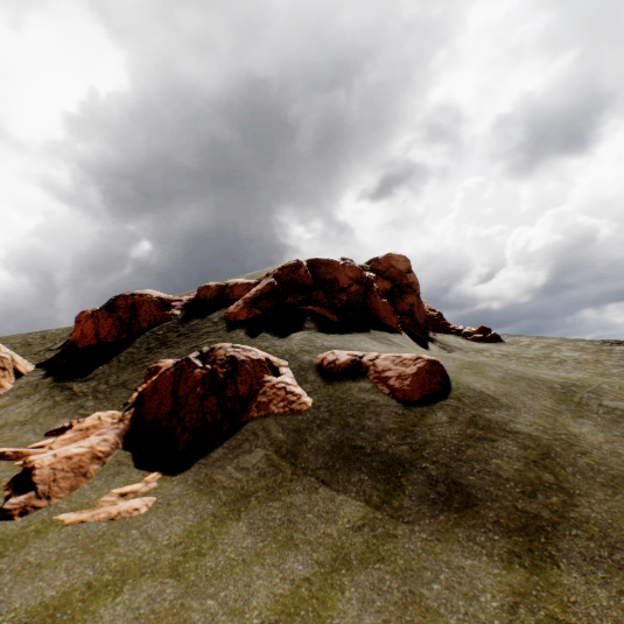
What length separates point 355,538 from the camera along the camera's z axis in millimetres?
8601

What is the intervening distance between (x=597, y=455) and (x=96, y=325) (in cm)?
2675

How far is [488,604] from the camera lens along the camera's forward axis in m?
6.98

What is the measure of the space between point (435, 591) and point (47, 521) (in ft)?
30.3

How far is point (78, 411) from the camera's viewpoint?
1646cm

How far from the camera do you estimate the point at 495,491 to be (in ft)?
30.8

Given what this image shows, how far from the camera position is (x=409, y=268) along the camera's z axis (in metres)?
34.3

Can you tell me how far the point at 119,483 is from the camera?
11016 mm

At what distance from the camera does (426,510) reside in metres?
9.18

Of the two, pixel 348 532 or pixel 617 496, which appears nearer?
pixel 348 532

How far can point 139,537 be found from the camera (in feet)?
28.7

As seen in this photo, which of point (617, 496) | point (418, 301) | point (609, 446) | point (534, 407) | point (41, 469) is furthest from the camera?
point (418, 301)

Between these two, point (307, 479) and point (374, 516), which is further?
point (307, 479)

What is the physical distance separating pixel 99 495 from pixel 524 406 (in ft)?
45.2

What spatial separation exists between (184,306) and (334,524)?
2022 centimetres

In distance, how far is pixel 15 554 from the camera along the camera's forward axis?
26.0ft

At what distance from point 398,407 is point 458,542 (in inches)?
187

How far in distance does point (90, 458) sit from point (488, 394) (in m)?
13.5

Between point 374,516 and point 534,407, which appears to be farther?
point 534,407

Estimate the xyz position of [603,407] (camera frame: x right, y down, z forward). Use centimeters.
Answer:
(1068, 354, 1440)

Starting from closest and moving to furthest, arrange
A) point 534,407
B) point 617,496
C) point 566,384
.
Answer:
point 617,496 → point 534,407 → point 566,384

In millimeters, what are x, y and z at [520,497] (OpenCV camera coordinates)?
(4948, 4434, 9237)

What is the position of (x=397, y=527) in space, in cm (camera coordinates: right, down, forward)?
(195, 503, 884)
